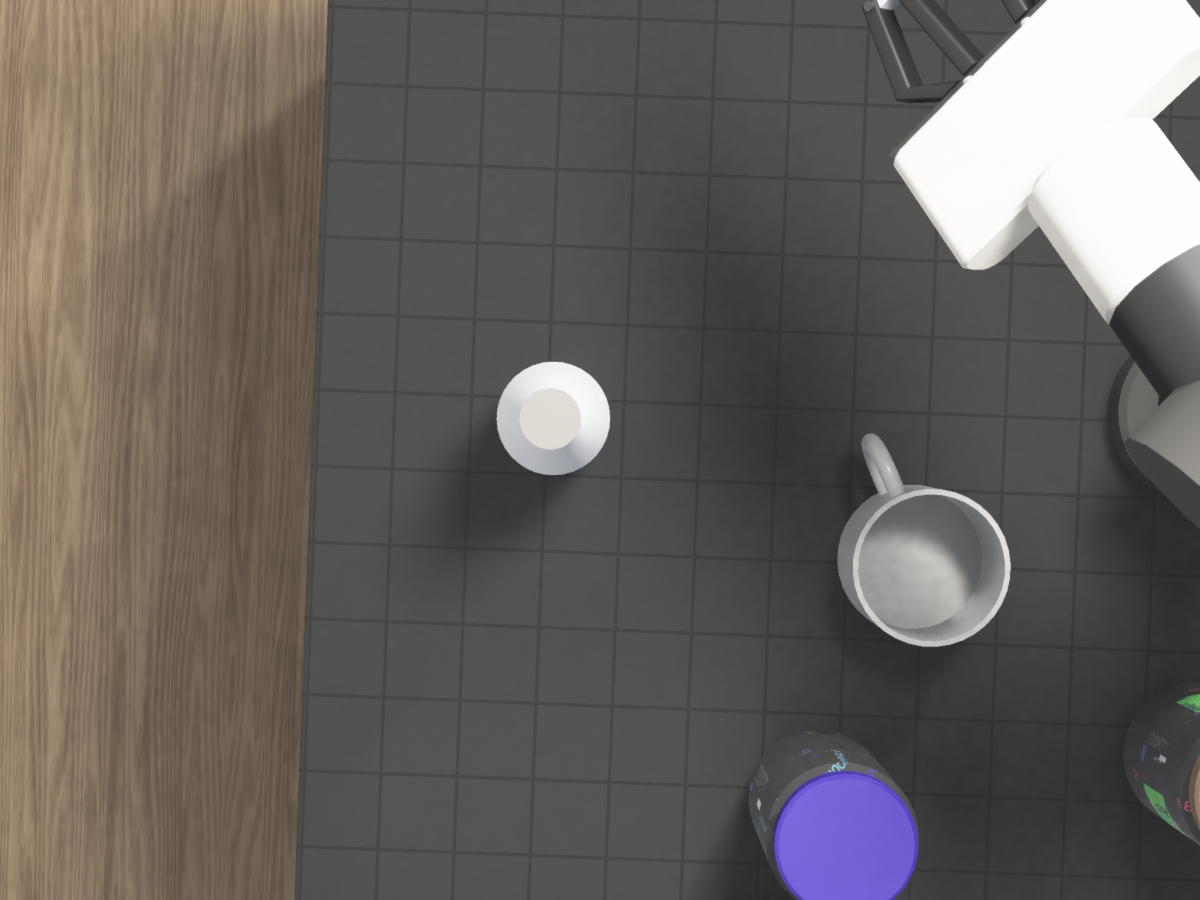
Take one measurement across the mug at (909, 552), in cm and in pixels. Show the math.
Real size ≈ 10.0 cm
Edges: (852, 514), (996, 611)
Apparent size = √((996 - 852)² + (611 - 514)²) = 174 px
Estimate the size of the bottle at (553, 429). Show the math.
Real size ≈ 5.9 cm
Edges: (553, 362), (553, 474)
Apparent size = 474 - 362 = 112 px
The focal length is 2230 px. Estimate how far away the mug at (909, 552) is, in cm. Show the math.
Depth = focal length × real size / apparent size = 2230 × 10.0 / 174 = 128.2 cm
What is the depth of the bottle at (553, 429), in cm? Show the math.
Depth = focal length × real size / apparent size = 2230 × 5.9 / 112 = 117.5 cm
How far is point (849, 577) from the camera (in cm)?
126.6
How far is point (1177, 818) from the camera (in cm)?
121.5
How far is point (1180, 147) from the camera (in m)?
1.32
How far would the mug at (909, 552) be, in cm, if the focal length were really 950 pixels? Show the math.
Depth = focal length × real size / apparent size = 950 × 10.0 / 174 = 54.6 cm
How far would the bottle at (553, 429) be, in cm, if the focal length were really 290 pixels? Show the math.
Depth = focal length × real size / apparent size = 290 × 5.9 / 112 = 15.3 cm
